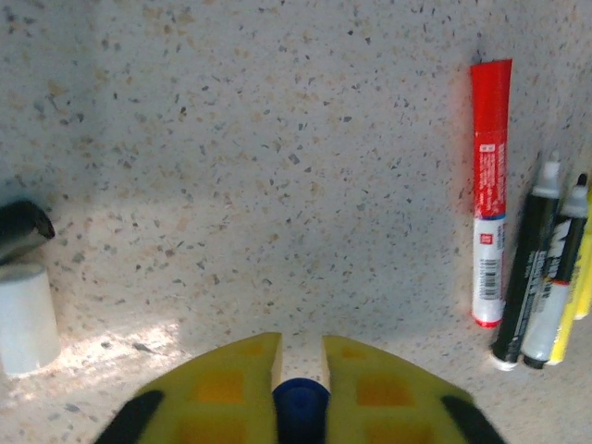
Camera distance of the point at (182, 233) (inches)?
Approx. 5.2 inches
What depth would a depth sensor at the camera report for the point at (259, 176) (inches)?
Approx. 5.4 inches
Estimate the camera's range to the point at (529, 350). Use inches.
Approx. 9.5 inches
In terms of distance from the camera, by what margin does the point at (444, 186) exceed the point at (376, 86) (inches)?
Approx. 1.2 inches
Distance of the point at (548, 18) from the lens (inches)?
Approx. 7.1 inches
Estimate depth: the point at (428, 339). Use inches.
Approx. 8.1 inches
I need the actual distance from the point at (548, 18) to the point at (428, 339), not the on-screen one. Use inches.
Approx. 7.1 inches
